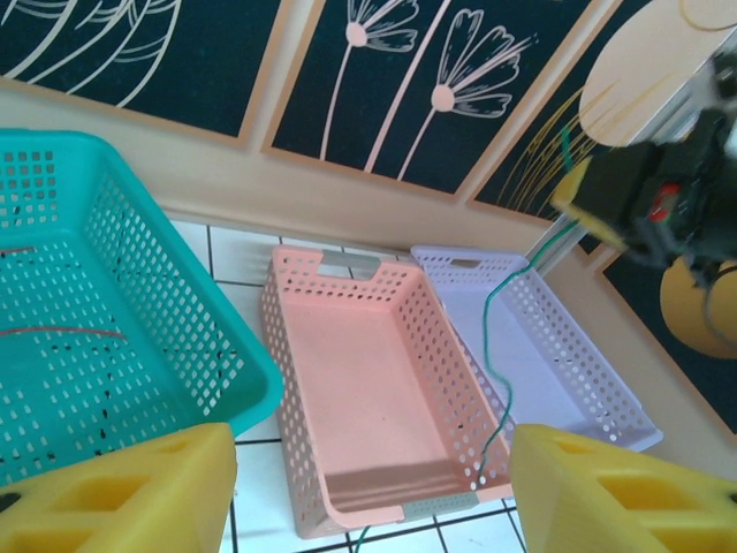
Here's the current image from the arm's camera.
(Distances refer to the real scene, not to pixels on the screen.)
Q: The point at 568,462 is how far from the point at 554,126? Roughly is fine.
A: roughly 71 centimetres
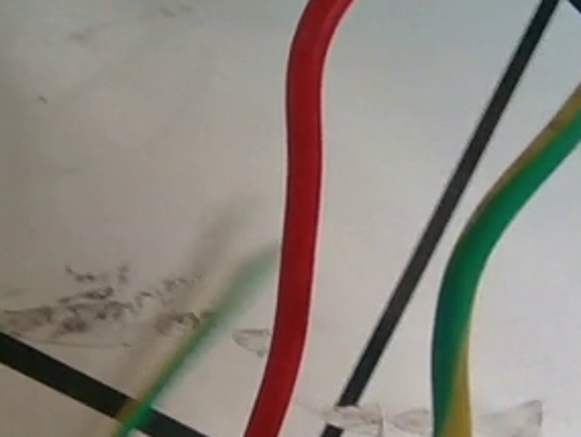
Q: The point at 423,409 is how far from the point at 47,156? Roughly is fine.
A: roughly 8 centimetres
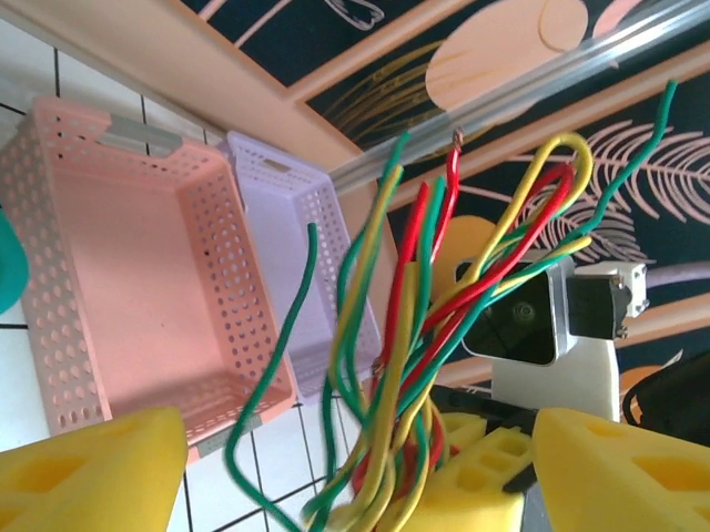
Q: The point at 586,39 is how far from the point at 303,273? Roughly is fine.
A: roughly 59 centimetres
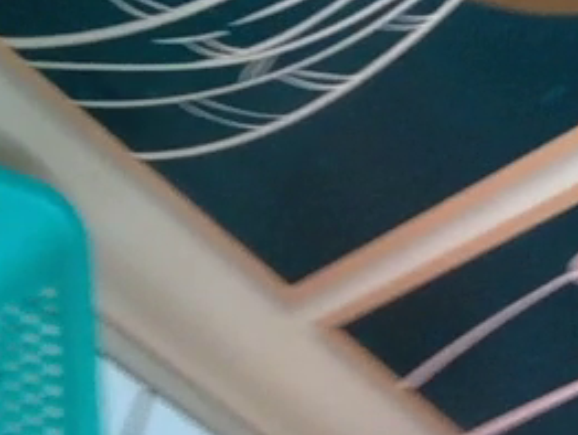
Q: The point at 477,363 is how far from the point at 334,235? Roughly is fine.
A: roughly 14 centimetres
